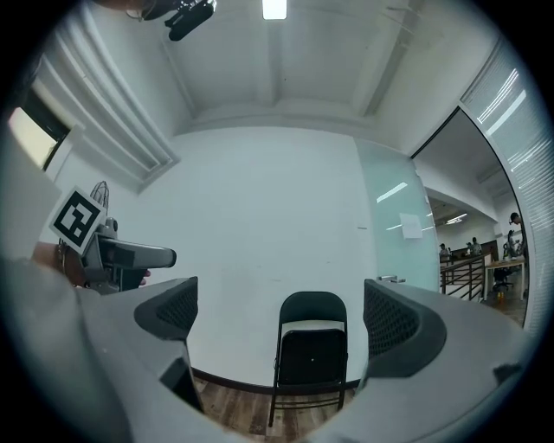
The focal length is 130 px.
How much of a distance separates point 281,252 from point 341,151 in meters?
1.17

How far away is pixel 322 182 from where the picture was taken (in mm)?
1076

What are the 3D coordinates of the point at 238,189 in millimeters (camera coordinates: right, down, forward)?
(-327, -242, 1063)

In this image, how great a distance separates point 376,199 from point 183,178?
1874 millimetres

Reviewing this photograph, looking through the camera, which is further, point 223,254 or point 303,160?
point 303,160

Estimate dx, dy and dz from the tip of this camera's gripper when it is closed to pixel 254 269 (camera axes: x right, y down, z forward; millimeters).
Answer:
(-154, 302, 760)

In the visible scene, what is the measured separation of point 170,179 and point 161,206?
31.3 centimetres

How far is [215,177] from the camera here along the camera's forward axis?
3.641 ft

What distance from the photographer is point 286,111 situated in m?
1.60

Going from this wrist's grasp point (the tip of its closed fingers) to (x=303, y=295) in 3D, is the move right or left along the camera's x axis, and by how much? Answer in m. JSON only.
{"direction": "right", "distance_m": 0.178}

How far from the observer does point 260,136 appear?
1270 mm

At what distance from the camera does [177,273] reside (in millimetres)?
842

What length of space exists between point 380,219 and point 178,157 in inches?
84.51

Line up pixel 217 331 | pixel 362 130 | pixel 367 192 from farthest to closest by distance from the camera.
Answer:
1. pixel 362 130
2. pixel 367 192
3. pixel 217 331

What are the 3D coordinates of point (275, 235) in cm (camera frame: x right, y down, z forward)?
(-1.2, 12.6, 94.1)

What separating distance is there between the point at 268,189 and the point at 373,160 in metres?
1.05

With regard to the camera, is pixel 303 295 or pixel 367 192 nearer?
pixel 303 295

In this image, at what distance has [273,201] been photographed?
3.368 ft

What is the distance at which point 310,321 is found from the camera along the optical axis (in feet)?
2.31

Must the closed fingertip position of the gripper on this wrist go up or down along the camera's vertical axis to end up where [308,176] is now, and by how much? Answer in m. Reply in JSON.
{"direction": "up", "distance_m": 0.426}

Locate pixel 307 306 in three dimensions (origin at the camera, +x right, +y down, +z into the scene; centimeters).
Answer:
(19.6, 56.9, 73.6)

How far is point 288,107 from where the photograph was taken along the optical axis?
1.62 metres

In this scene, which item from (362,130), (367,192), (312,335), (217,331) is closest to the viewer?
(312,335)

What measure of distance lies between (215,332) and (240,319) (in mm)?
229

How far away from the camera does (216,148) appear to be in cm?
123.2

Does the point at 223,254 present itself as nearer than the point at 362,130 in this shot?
Yes

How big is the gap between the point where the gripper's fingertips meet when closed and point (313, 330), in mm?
850
